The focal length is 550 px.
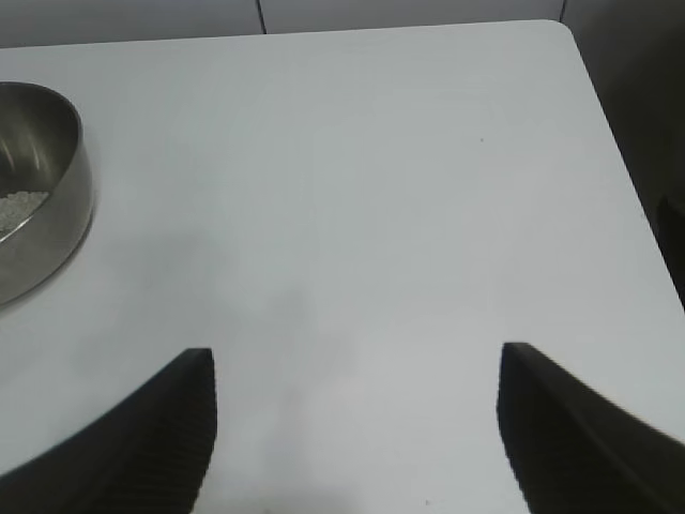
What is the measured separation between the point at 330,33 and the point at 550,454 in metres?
0.60

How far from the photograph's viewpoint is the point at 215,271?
0.41m

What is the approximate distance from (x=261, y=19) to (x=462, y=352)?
0.46 meters

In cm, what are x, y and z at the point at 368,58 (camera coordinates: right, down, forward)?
(2.5, -20.2, 59.5)

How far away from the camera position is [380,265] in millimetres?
410

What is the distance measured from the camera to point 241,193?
461 millimetres

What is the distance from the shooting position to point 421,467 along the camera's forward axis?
314 millimetres

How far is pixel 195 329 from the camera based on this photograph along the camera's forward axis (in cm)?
37.4

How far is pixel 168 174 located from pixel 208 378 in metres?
0.39

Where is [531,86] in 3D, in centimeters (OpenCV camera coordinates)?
(18.7, -16.0, 55.8)

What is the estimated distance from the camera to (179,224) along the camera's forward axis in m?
0.44

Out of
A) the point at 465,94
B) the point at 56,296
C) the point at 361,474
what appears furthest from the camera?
the point at 465,94

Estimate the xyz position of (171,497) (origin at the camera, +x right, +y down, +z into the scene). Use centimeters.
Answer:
(-3.0, 4.4, 9.6)

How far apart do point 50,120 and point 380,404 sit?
33.9cm

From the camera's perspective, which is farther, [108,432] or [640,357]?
[640,357]

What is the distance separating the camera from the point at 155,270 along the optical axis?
40.7cm

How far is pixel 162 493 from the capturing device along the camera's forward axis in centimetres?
9.1

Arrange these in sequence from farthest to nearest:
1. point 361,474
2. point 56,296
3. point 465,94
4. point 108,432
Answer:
point 465,94 → point 56,296 → point 361,474 → point 108,432

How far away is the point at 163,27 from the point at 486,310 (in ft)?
1.65

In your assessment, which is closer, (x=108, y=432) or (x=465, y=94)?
(x=108, y=432)

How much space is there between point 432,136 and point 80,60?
387 mm

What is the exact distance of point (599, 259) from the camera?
0.41 metres

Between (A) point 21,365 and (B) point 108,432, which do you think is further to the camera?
(A) point 21,365
